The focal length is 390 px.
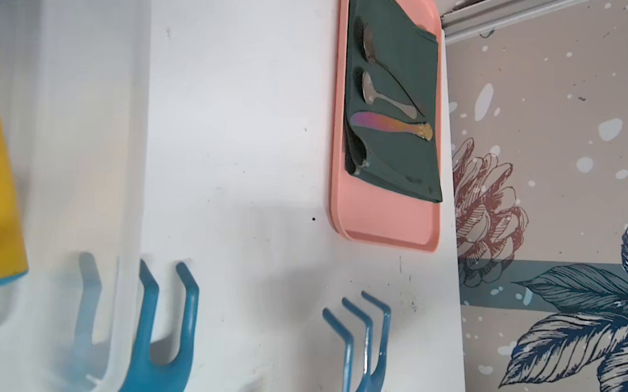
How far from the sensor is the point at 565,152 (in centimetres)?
64.1

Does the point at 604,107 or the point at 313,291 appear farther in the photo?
the point at 604,107

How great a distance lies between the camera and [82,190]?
0.223 metres

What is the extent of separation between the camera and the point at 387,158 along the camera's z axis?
0.481 meters

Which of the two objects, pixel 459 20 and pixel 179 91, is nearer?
pixel 179 91

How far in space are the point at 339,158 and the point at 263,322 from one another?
0.548ft

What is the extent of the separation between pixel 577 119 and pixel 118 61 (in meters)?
0.680

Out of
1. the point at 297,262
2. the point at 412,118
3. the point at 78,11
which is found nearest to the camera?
the point at 78,11

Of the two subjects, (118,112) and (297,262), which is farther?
(297,262)

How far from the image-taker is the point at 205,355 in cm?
27.8

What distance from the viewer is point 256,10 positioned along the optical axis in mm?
335

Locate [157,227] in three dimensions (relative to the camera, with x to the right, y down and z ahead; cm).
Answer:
(-10.1, 1.9, 25.6)

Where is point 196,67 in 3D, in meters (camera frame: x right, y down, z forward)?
(-0.085, -0.088, 0.286)

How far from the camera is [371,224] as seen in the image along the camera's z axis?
455 mm

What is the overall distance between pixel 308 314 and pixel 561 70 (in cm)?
59.1

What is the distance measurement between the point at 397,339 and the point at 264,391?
0.232 meters

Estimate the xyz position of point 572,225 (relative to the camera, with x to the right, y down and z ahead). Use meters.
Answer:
(0.437, 0.047, 0.638)

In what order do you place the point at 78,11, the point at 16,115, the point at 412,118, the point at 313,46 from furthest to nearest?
1. the point at 412,118
2. the point at 313,46
3. the point at 78,11
4. the point at 16,115

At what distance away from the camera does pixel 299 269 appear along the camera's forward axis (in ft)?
1.178

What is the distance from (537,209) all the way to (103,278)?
681mm

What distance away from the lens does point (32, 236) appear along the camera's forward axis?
0.203 meters

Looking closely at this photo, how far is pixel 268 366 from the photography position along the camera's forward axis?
32.2 cm

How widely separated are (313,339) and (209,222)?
0.511 ft
